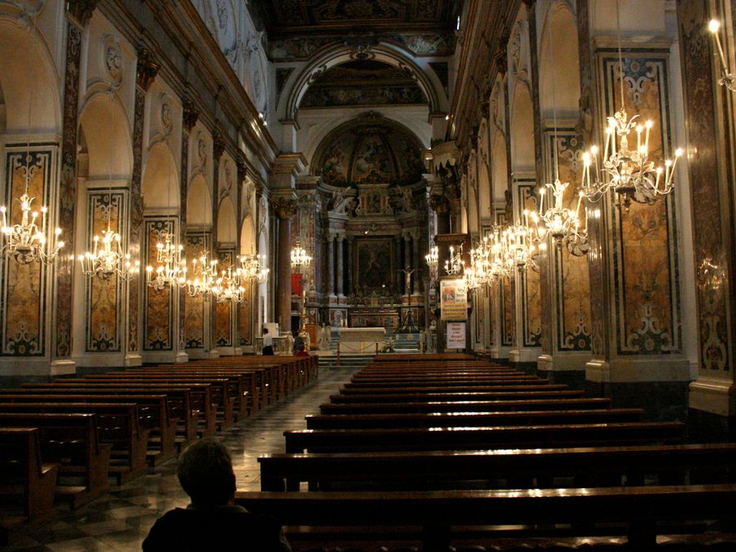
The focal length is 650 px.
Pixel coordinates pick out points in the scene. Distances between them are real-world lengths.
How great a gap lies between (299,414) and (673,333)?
629 cm

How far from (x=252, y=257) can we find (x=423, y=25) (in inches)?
485

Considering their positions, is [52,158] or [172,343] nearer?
[52,158]

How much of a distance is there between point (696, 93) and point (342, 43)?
2320 cm

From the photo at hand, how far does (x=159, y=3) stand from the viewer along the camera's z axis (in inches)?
541

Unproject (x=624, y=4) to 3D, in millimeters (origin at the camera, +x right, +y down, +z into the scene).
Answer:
(2934, -3100, 7344)

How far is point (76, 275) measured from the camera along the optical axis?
40.8ft

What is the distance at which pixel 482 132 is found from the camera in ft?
55.2

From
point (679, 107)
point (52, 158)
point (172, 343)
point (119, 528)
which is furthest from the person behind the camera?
point (172, 343)

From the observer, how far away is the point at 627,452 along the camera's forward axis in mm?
3240

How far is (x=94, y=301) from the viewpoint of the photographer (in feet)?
40.4

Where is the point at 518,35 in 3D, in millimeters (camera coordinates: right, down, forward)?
(2725, -4364, 11701)

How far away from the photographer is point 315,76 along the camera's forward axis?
27.3m

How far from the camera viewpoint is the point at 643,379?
6.91 meters

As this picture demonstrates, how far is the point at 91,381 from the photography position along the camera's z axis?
8708mm

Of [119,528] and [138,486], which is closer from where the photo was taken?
[119,528]

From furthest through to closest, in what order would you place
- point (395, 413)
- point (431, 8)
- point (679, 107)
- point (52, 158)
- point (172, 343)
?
point (431, 8)
point (172, 343)
point (52, 158)
point (679, 107)
point (395, 413)

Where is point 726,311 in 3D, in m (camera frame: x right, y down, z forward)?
(2.54, 0.25, 4.54)

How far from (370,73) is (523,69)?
20.8m

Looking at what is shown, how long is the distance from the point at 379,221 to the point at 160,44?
74.9 ft

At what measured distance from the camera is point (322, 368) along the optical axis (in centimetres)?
2415

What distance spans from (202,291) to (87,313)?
178 inches
